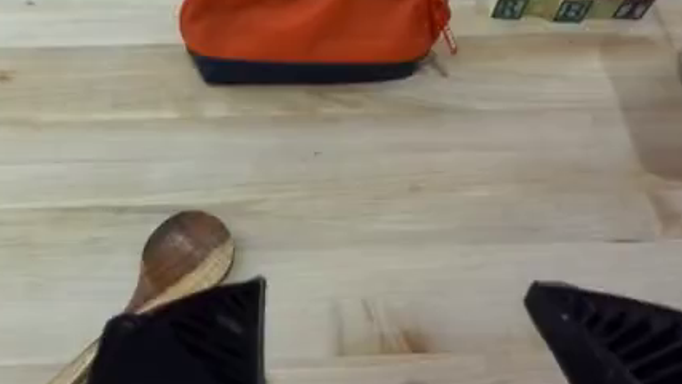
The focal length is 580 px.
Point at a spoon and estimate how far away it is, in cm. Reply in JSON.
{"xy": [187, 248], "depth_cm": 48.0}
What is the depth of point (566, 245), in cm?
48.6
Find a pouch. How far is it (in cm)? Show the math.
Location: (333, 20)
Opposite edges: (181, 21), (448, 21)
Apparent size = 448 - 181 = 267 px
Real size ≈ 23.5 cm
Depth = focal length * real size / apparent size = 580 * 23.5 / 267 = 51.0 cm
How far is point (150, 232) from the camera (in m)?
0.50
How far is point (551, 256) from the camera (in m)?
0.48
